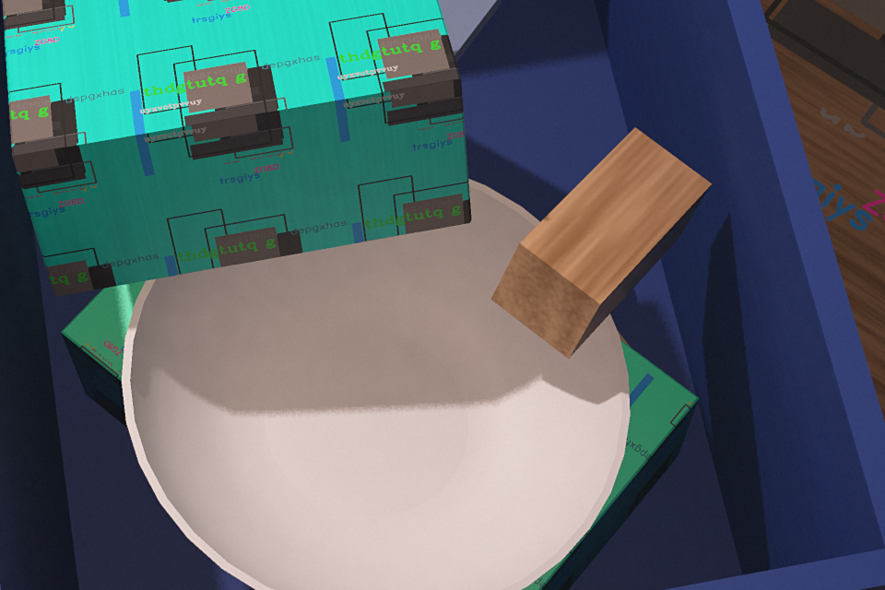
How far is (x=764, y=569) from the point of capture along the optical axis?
2.725 ft

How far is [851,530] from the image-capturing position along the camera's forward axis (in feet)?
2.268

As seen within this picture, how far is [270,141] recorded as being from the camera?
70.3cm

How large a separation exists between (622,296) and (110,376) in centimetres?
21.6

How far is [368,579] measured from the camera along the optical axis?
74.0 centimetres

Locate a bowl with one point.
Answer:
(373, 414)

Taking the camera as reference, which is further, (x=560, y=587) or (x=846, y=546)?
(x=560, y=587)

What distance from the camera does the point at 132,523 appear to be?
34.63 inches

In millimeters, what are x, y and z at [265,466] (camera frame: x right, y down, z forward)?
(-66, 64, 765)

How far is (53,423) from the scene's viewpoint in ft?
2.876

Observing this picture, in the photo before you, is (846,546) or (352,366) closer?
(846,546)

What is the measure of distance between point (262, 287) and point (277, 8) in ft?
0.379

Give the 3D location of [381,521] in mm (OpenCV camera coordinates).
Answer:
(-23, 84, 763)

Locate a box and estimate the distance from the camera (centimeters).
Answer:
(229,130), 69.6 centimeters

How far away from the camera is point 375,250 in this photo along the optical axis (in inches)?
31.55

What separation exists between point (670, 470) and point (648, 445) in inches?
2.98

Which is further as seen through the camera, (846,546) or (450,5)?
(450,5)

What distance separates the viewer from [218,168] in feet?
2.321

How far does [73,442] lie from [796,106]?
36.9 centimetres
